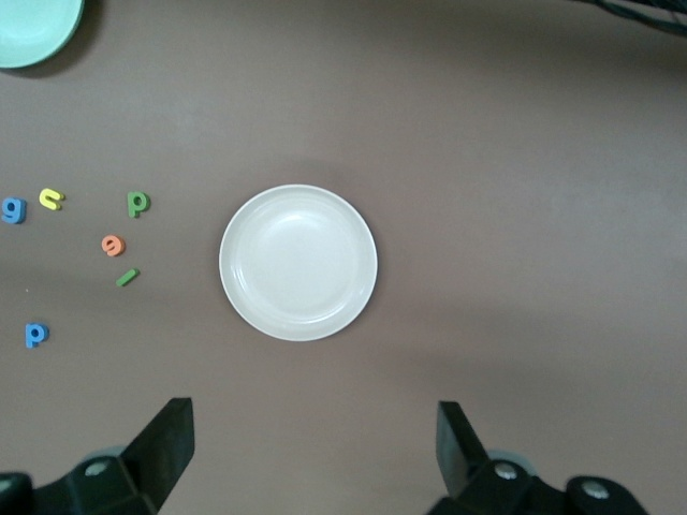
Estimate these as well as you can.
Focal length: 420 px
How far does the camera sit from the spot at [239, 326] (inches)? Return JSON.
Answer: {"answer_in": 22}
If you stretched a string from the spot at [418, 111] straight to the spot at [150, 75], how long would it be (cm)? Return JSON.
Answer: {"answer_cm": 34}
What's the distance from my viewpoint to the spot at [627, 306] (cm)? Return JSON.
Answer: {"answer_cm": 55}
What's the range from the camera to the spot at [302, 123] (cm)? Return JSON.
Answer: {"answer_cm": 52}
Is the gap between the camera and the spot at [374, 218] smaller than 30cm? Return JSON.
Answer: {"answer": false}
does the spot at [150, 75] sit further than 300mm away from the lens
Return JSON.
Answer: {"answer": true}
